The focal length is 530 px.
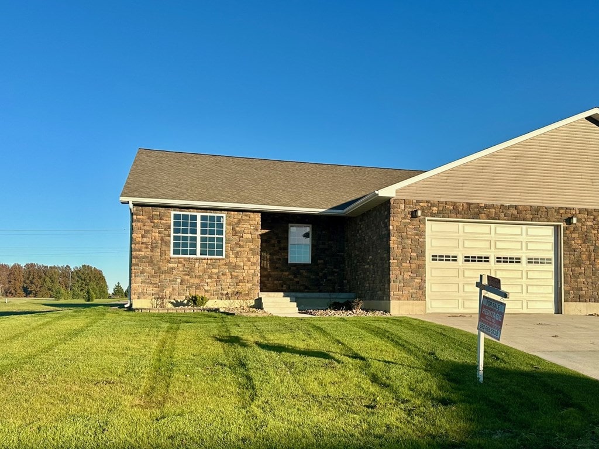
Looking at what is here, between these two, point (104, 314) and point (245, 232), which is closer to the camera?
point (104, 314)

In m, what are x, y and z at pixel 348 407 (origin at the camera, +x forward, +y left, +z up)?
(6.92, -0.63, -2.37)

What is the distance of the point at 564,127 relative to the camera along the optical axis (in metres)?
16.9

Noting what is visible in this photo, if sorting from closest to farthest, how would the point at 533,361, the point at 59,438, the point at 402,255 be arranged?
1. the point at 59,438
2. the point at 533,361
3. the point at 402,255

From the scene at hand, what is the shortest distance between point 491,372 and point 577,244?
1029cm

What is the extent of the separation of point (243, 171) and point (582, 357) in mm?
14373

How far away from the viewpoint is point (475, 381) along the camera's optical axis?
809cm

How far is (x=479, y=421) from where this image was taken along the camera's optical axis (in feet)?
21.8

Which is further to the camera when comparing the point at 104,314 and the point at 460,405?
the point at 104,314

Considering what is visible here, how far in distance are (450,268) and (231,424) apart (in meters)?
11.4

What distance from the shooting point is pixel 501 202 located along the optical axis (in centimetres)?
1659

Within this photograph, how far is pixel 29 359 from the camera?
8.68m

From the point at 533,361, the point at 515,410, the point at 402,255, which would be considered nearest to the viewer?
the point at 515,410

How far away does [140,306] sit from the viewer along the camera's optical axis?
17.0 meters

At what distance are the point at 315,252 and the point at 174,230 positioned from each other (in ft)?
17.5

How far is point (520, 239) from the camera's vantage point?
1677 centimetres

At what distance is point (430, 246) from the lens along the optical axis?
1614cm

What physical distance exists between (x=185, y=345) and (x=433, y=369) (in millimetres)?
4435

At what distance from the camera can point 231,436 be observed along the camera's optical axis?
5820 millimetres

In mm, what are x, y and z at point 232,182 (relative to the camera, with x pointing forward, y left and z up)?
(19719, 2475, 1534)

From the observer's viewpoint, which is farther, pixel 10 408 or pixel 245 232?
pixel 245 232

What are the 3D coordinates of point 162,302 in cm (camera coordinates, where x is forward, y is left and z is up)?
(1720, 440, -251)

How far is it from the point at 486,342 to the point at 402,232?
5.61 metres
